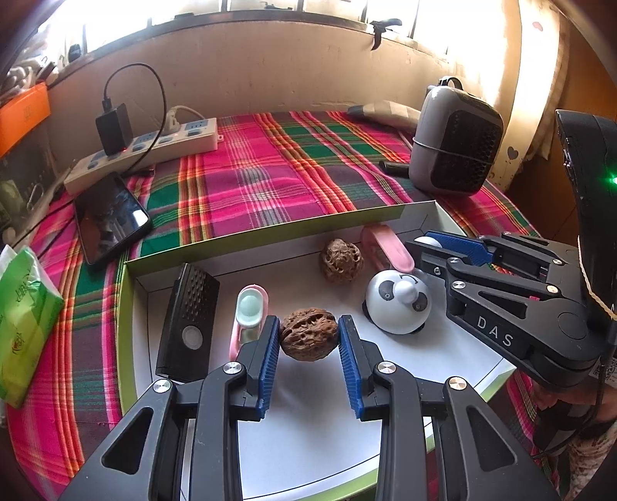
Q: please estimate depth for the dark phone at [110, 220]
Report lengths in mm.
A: 169 mm
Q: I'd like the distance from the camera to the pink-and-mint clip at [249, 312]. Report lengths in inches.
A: 4.7 in
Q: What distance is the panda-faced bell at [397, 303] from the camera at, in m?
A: 0.136 m
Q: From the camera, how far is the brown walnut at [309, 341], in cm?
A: 10.5 cm
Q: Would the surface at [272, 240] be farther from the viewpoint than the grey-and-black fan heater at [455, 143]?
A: no
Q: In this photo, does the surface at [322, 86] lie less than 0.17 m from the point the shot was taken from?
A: no
